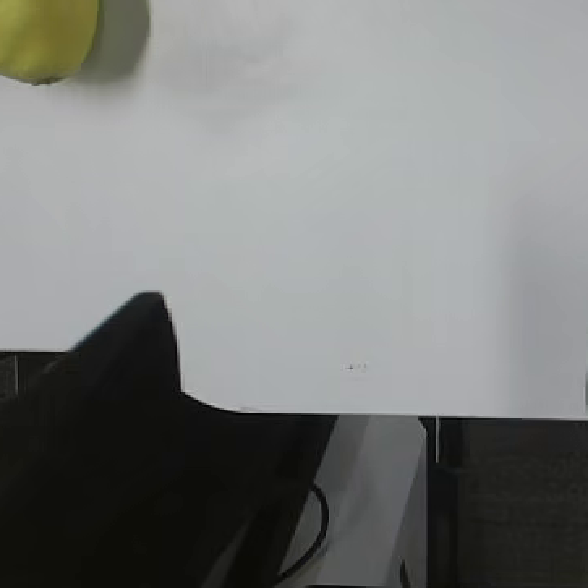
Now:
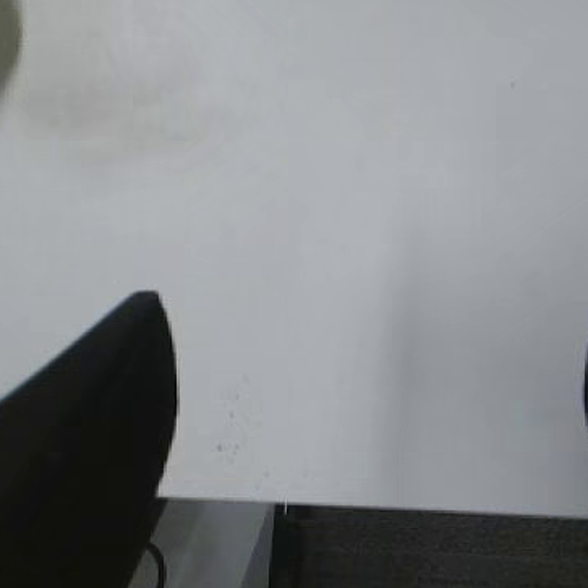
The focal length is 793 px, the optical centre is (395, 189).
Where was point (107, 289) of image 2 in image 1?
[281, 308]
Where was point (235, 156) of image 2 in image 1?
[374, 189]
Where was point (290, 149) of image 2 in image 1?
[420, 180]
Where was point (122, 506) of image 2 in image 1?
on the gripper
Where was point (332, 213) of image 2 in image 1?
[461, 232]
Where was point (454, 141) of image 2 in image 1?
[565, 160]
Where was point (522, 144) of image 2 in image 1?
out of view
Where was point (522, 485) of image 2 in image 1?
out of view
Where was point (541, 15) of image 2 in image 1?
out of view
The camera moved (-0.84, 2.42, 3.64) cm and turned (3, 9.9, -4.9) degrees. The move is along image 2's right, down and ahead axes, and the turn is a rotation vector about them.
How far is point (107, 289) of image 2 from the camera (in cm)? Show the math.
Same point in image 1: (281, 308)
Lens distortion: small
Without the rotation = (281, 308) rotated by (-3, -9.9, 4.9) degrees = (122, 340)
Disparity in y = 340 − 289 = 51 px
Pixels from centre = 340 − 189 = 151 px
Depth = (focal length × move down − pixels from centre × move ahead) / disparity = (793 × 2.42 − 151 × 3.64) / 51 = (1919.06 − 549.64) / 51 = 1369.42 / 51 = 26.9 cm
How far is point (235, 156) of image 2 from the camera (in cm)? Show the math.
Same point in image 1: (374, 189)
Lens distortion: small
Without the rotation = (374, 189) rotated by (-3, -9.9, 4.9) degrees = (233, 223)
Disparity in y = 223 − 156 = 67 px
Pixels from centre = 223 − 189 = 34 px
Depth = (focal length × move down − pixels from centre × move ahead) / disparity = (793 × 2.42 − 34 × 3.64) / 67 = (1919.06 − 123.76) / 67 = 1795.3 / 67 = 26.8 cm
